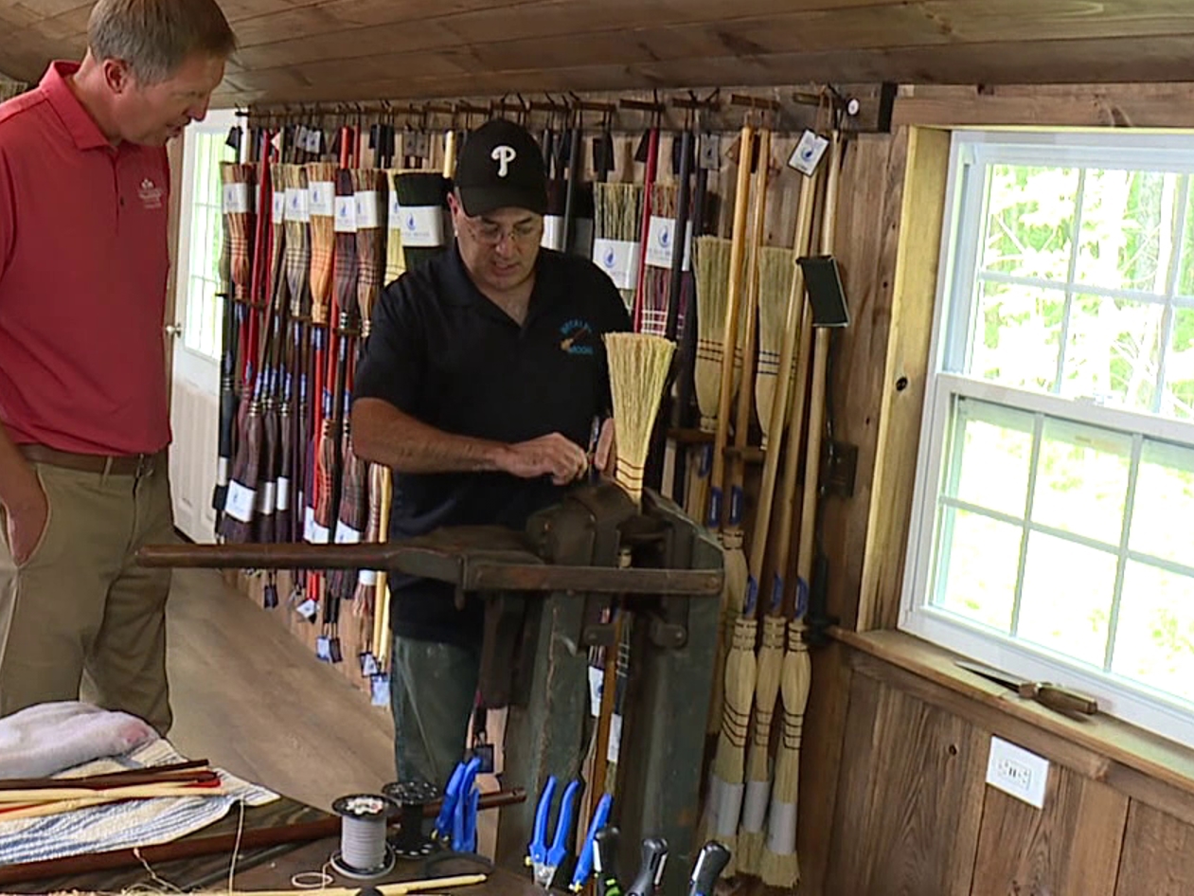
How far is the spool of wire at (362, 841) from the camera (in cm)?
163.0
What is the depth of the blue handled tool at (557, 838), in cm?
172.8
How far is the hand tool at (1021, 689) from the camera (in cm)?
259.2
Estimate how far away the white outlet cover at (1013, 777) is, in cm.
259.8
